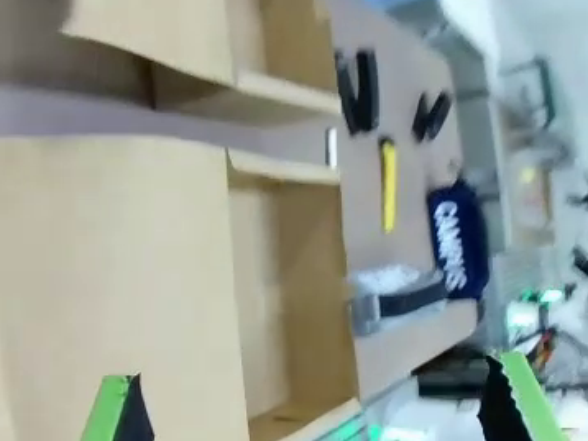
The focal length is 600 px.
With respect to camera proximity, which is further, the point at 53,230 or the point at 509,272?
the point at 509,272

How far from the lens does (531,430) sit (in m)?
0.105

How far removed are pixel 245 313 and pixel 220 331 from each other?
0.166 meters

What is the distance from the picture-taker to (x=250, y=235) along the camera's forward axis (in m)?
0.591

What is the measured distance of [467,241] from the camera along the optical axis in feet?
3.430

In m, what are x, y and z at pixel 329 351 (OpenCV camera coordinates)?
(0.036, 0.133, 0.592)

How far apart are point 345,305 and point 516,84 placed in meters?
1.979

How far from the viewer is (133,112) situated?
1.544 ft

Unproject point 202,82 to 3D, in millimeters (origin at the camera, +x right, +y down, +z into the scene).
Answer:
(-71, -108, 452)

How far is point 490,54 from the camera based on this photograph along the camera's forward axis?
1.873 metres

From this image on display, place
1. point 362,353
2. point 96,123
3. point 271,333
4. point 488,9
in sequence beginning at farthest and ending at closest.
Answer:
point 488,9 → point 362,353 → point 271,333 → point 96,123

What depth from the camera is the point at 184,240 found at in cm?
39.0

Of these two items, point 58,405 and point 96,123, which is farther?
point 96,123

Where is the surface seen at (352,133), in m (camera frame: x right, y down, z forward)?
(0.080, -0.119, 0.806)

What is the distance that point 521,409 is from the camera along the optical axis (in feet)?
0.367

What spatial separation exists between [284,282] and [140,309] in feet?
0.935

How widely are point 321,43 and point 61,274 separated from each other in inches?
15.53

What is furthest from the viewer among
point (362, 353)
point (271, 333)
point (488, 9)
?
point (488, 9)

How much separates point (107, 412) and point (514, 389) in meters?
0.087

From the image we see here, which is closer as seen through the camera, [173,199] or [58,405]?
[58,405]

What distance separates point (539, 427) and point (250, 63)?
0.557 m

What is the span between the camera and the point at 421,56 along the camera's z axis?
1102mm

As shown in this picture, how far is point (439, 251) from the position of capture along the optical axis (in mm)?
1029
